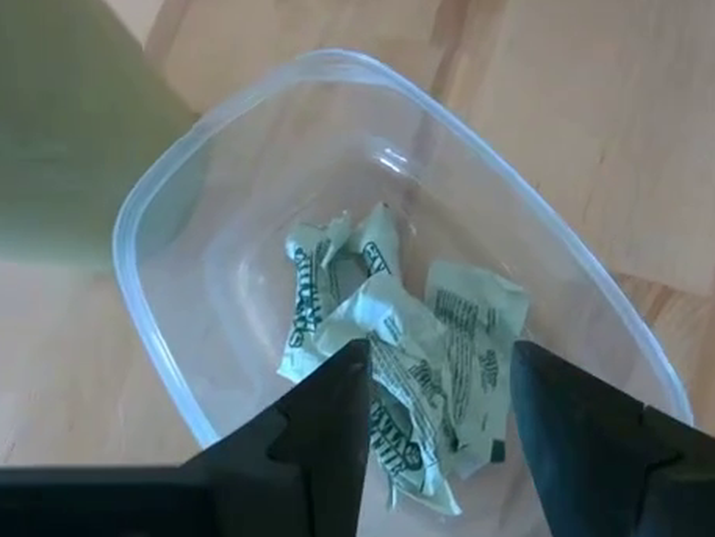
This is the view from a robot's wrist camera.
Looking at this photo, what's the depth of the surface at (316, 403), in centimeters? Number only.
7.6
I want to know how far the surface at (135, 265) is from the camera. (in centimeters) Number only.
13.9
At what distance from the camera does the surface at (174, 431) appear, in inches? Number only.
6.8
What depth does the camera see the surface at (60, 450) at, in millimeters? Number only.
179
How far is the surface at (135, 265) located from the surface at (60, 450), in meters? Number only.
0.086
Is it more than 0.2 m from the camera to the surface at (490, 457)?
No
